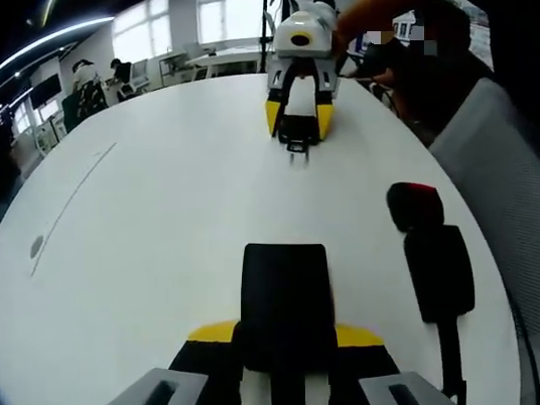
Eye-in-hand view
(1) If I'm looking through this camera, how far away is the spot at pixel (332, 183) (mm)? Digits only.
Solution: 216
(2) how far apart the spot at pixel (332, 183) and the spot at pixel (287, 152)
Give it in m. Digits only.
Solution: 0.073
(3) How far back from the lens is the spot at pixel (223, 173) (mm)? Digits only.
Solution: 233
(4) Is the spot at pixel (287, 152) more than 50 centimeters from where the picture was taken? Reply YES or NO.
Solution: NO.
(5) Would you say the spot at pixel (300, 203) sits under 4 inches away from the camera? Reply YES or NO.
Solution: NO.
